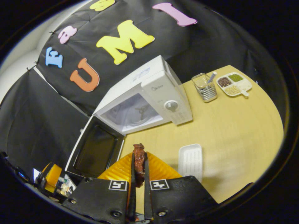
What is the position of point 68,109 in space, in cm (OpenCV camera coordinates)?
(-87.5, -4.1, 82.0)

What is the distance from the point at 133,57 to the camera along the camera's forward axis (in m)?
0.597

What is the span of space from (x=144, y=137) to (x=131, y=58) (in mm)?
599

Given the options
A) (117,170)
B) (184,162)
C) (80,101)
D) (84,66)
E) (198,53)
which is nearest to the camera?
(117,170)

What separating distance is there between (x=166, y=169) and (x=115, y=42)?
31.45 inches

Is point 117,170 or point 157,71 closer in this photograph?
point 117,170

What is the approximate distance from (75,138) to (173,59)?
1185mm

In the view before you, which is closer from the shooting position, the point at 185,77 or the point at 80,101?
the point at 185,77

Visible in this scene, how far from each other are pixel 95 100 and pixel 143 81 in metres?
0.781

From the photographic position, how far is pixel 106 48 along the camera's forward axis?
0.535m

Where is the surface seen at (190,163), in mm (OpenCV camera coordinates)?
(140, 185, 264)

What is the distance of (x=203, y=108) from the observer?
0.400m

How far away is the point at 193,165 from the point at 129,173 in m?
0.267

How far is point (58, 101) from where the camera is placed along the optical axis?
0.748 metres

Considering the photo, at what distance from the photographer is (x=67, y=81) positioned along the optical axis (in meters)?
0.707

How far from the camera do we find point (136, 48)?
54.5cm

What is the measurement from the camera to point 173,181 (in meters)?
0.064

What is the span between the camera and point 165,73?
0.263 meters

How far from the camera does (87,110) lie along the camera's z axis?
990 mm

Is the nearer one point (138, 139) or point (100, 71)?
point (138, 139)

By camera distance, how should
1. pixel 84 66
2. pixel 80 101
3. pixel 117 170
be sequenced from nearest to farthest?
pixel 117 170, pixel 84 66, pixel 80 101

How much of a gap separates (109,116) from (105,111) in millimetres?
70

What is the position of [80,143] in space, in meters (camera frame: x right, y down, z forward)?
(-0.284, 0.150, 0.322)
